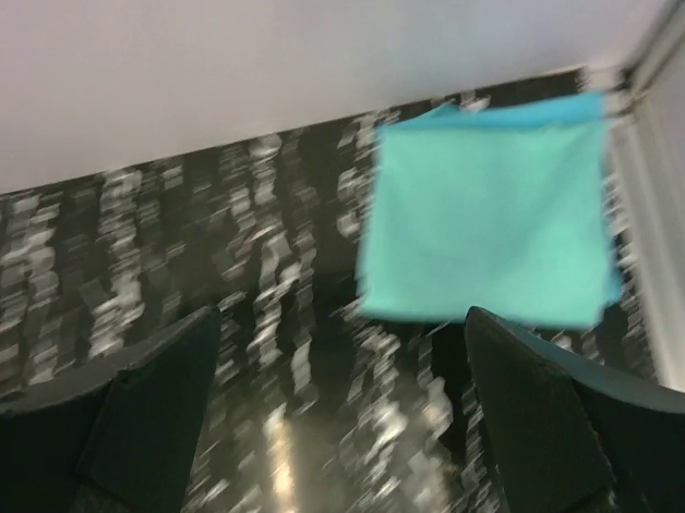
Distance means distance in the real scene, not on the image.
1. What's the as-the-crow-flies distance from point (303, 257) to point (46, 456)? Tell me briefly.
~429 millimeters
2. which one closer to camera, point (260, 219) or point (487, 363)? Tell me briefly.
point (487, 363)
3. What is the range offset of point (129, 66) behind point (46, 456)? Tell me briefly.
Close to 339 millimeters.
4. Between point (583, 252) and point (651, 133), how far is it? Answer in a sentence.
It comes to 168 millimeters.
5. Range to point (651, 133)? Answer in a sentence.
Point (651, 133) sits about 442 millimeters away.
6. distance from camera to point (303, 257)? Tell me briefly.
Depth: 492 millimeters.
